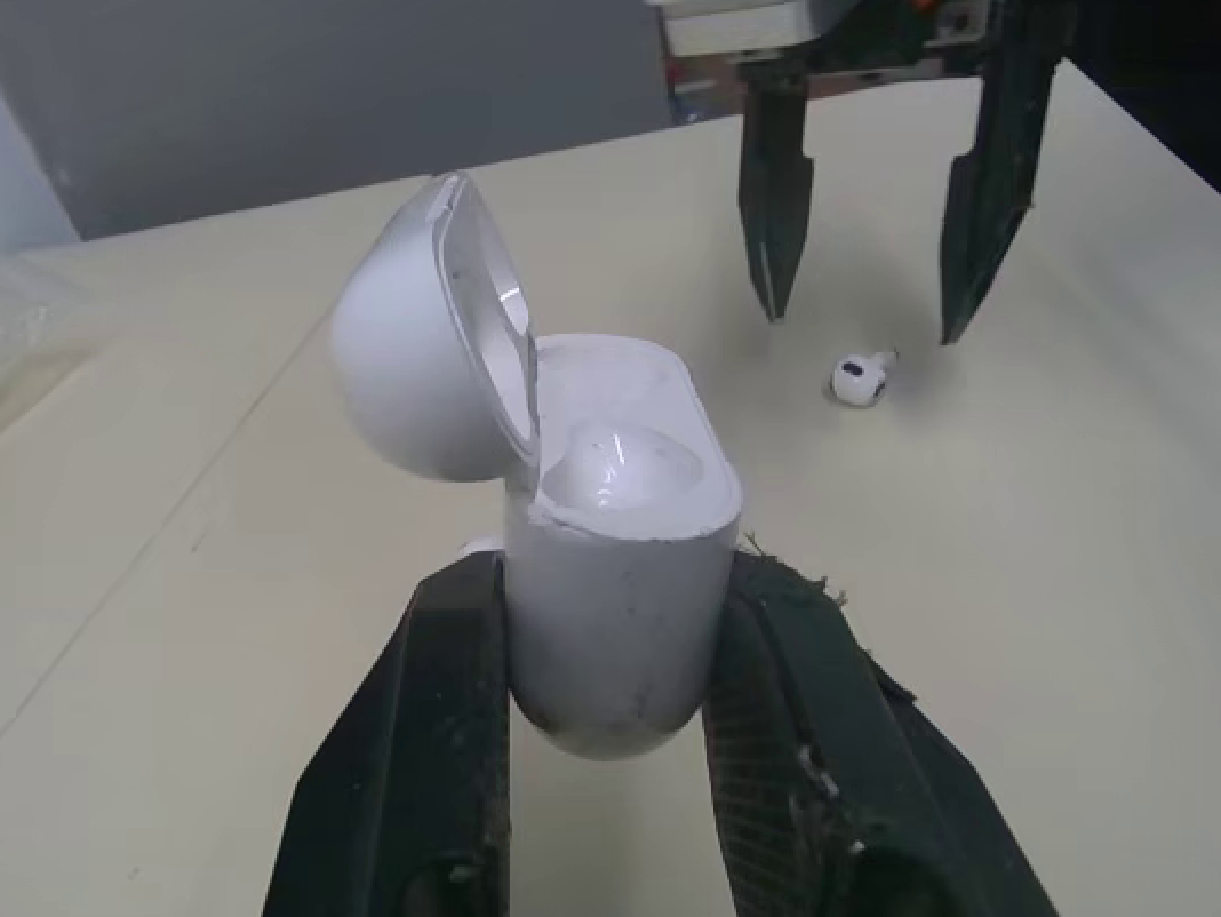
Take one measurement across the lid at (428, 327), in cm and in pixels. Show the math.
True span ≈ 2.4 cm
Endpoints: (395, 215), (475, 482)
Span in the image = √((475 − 395)² + (482 − 215)²) = 279 px
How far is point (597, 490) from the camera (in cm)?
7.8
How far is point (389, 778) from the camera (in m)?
0.064
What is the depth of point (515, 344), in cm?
8.6
